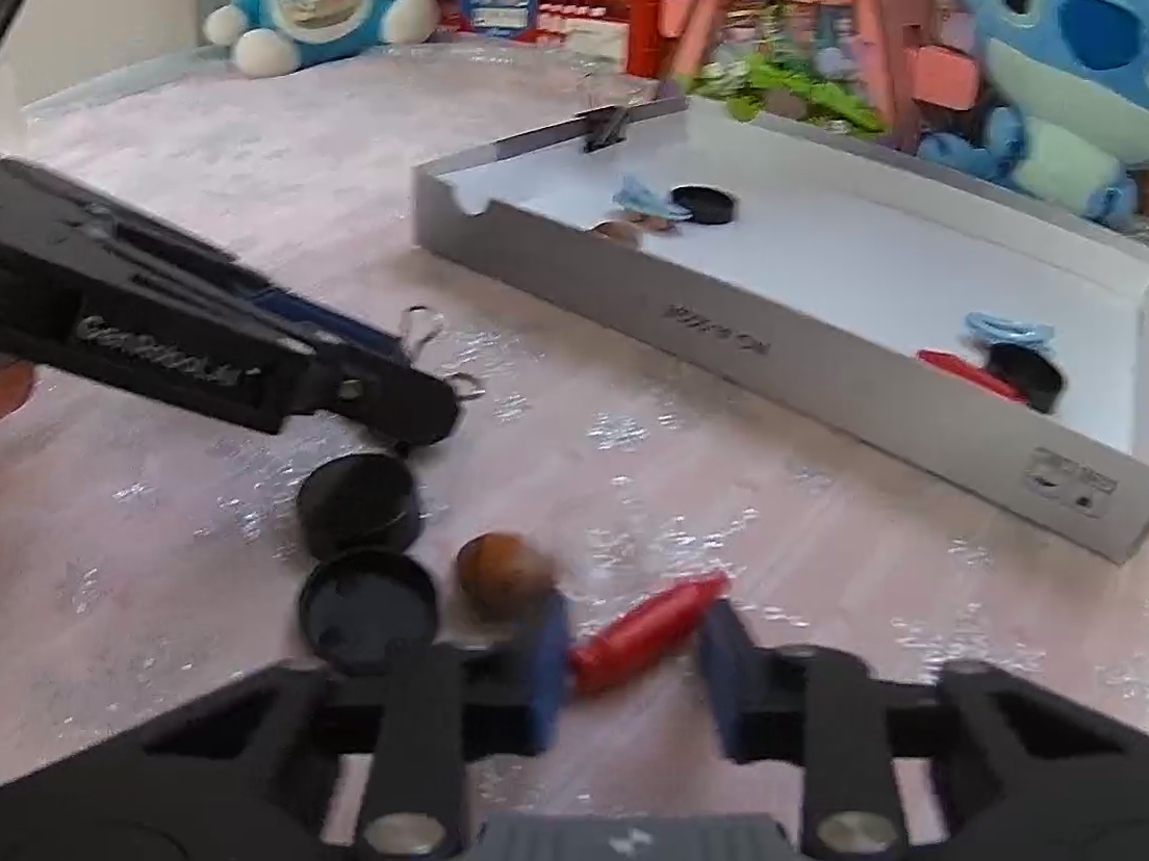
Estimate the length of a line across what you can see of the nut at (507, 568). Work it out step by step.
Actual span: about 2.0 cm
Edge pixels: (471, 608), (531, 543)
Span in the image = sqrt((531 - 471)^2 + (608 - 543)^2) = 88 px
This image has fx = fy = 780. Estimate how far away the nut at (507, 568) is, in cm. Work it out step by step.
Depth = focal length * actual span / span in the image = 780 * 2.0 / 88 = 17.7 cm
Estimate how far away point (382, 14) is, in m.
0.636
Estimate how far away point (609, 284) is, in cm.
26.7
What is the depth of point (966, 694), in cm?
8.0
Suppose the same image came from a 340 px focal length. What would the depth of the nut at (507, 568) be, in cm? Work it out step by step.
Depth = focal length * actual span / span in the image = 340 * 2.0 / 88 = 7.7 cm
